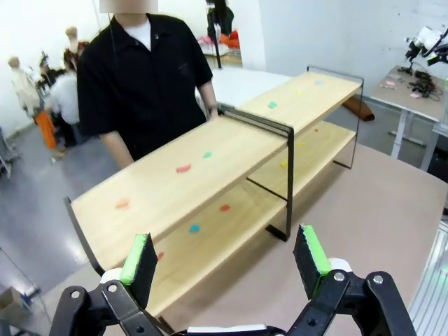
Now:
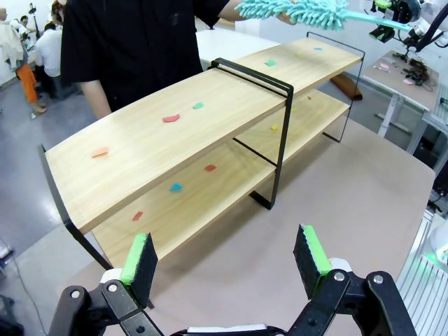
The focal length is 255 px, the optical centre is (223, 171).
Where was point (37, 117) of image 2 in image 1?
[57, 162]
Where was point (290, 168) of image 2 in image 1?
[303, 199]
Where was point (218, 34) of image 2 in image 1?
[227, 74]
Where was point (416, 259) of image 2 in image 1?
[435, 273]
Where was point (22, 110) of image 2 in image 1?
[41, 154]
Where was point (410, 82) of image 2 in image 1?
[417, 96]
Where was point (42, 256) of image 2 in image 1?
hidden
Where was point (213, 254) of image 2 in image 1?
[234, 288]
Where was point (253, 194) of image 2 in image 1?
[269, 228]
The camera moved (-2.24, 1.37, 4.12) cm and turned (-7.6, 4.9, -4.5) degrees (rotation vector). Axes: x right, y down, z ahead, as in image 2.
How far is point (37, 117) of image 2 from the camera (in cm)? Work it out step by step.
Same point in image 1: (57, 162)
Lens distortion: too large to triangulate
Depth ≈ 261.0 cm
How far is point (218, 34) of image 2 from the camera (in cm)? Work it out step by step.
Same point in image 1: (227, 74)
Lens distortion: too large to triangulate
Depth ≈ 176.7 cm
